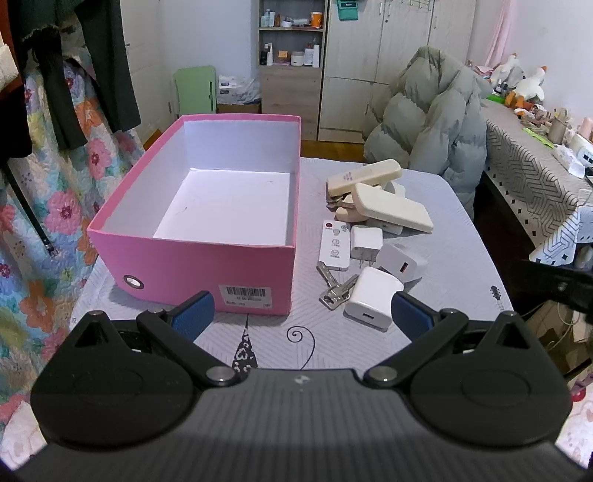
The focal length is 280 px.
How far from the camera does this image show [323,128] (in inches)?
83.41

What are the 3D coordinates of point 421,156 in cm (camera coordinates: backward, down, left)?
(-85.8, -25.1, -41.6)

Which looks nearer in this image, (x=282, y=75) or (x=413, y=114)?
(x=413, y=114)

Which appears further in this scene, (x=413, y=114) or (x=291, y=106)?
(x=291, y=106)

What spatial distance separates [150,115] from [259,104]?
2.955 feet

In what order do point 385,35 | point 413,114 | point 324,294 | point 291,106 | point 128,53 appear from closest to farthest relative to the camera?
point 324,294
point 413,114
point 128,53
point 385,35
point 291,106

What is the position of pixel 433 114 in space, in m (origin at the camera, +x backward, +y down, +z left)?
(-0.815, -0.399, -0.460)

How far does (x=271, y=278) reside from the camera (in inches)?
9.18

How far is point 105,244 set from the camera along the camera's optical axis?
218 millimetres

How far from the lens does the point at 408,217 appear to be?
369mm

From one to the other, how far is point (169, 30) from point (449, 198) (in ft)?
8.18

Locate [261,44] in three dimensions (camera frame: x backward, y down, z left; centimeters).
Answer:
(-173.6, -139.9, 29.0)

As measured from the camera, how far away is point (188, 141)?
1.372 ft

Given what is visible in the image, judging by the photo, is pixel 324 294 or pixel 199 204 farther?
pixel 199 204

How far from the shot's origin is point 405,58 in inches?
65.73

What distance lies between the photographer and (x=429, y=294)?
0.31 m

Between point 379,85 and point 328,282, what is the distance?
78.43 inches

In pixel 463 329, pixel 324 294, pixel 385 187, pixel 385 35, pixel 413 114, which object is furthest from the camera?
pixel 385 35

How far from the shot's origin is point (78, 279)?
2.478 ft

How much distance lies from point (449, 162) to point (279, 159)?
724mm

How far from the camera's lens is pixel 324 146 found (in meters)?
2.14

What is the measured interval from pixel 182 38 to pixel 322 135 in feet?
4.99

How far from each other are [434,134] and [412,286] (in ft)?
2.27
